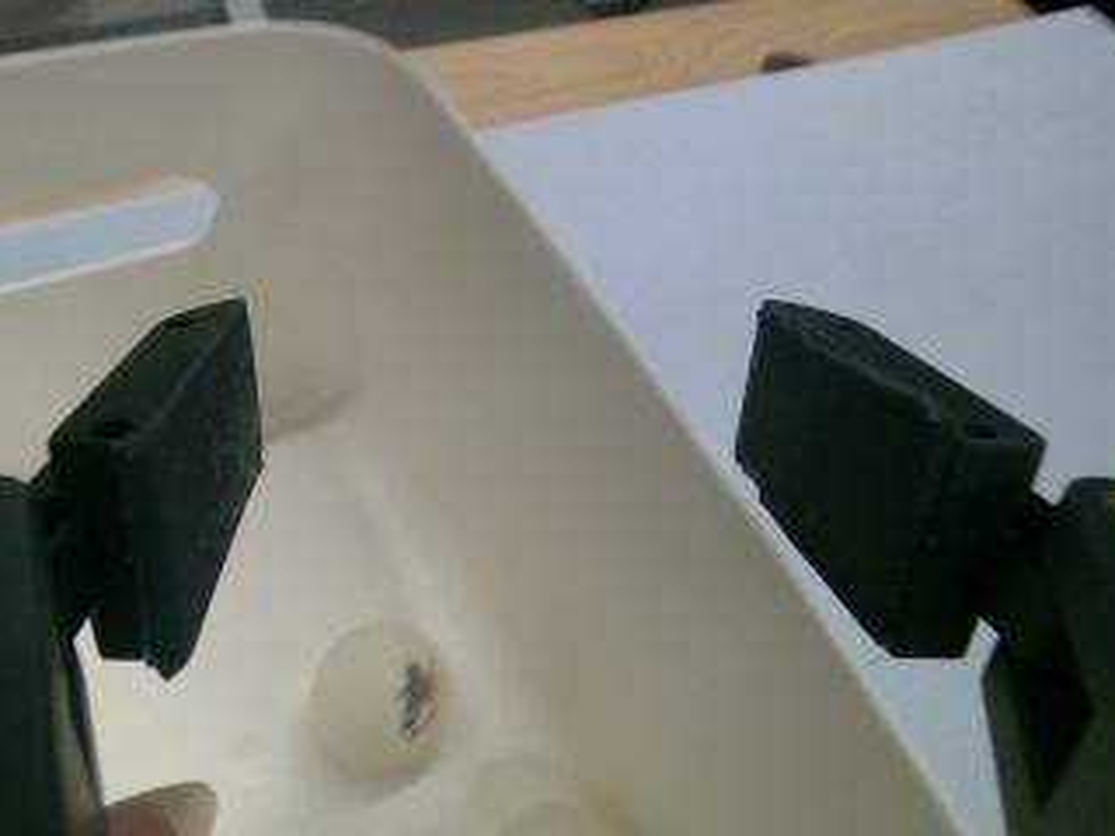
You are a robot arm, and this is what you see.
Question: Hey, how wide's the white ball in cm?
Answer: 4.5 cm or so.

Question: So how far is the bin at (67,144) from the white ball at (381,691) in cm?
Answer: They're about 17.4 cm apart.

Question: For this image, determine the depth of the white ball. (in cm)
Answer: Maybe 23.3 cm.

